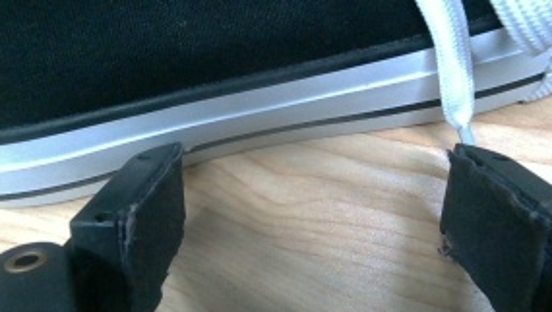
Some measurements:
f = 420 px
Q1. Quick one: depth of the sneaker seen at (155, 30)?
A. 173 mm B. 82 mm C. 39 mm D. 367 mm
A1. B

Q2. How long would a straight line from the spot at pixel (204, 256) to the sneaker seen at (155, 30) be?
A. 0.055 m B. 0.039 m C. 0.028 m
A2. A

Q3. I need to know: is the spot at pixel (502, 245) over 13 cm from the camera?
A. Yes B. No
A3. B

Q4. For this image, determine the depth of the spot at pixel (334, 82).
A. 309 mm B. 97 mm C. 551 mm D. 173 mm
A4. B

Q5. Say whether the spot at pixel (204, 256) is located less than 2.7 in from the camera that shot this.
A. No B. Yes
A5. A

